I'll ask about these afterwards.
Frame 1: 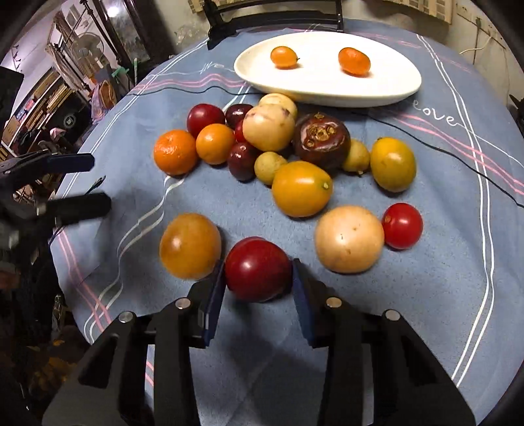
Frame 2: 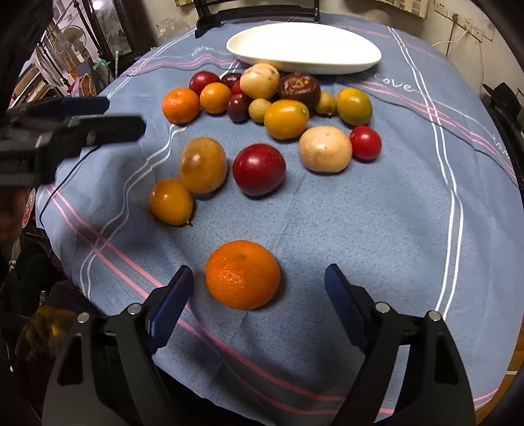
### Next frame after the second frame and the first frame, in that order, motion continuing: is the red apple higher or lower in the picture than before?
lower

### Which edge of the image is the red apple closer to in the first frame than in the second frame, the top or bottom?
bottom

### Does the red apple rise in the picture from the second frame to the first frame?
no

